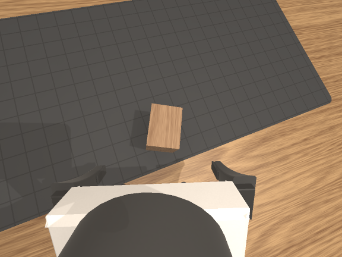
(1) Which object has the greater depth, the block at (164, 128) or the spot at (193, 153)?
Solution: The spot at (193, 153) lies farther out.
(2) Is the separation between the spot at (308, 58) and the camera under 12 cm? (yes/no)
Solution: no
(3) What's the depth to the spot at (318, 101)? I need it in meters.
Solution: That's 0.242 m.
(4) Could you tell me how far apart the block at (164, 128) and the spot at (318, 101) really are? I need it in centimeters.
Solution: Looks like 24.0 cm.
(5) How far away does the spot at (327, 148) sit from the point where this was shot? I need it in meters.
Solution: It's 0.227 m away.
